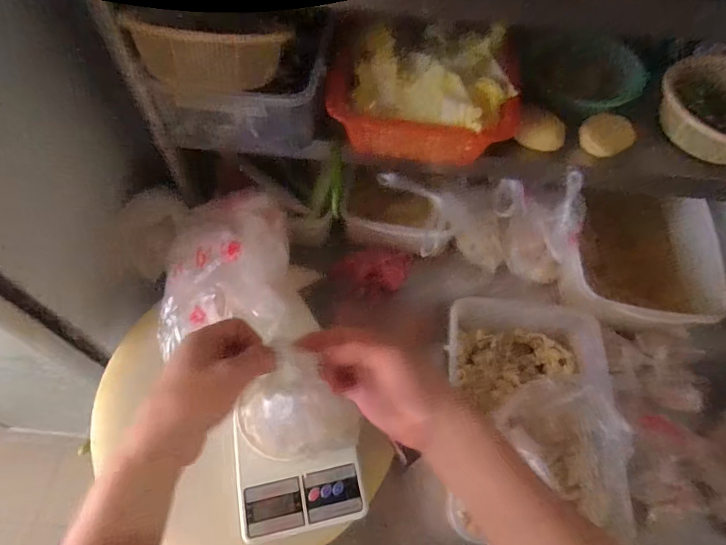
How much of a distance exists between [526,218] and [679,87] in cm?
33.8

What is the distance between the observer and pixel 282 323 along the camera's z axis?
2.140ft

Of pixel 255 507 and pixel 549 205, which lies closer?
pixel 255 507

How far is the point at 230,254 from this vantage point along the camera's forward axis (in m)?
0.58

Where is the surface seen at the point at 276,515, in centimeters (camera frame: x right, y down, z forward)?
(-10.6, 29.6, 54.4)

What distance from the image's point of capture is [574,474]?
1.865 ft

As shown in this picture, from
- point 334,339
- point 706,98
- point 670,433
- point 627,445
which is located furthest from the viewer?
point 706,98

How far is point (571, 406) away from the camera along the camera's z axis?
614 mm

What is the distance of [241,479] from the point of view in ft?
1.82

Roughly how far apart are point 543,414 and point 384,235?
1.205ft

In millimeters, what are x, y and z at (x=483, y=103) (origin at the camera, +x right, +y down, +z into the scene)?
(146, -205, 539)

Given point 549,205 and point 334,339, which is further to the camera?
point 549,205

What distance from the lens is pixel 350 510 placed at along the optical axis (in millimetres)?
551

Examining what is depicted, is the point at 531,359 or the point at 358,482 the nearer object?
the point at 358,482

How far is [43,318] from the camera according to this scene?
0.60m

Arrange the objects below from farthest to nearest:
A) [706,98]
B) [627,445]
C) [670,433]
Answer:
[706,98] > [670,433] > [627,445]

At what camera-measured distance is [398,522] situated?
0.62m

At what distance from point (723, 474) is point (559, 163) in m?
0.47

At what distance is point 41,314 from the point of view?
1.956ft

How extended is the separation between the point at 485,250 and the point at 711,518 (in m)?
0.48

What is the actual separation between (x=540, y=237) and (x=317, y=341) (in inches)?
18.81

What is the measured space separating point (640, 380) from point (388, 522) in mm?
410

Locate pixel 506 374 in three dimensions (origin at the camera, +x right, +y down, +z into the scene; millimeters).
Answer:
(217, 155, 674)
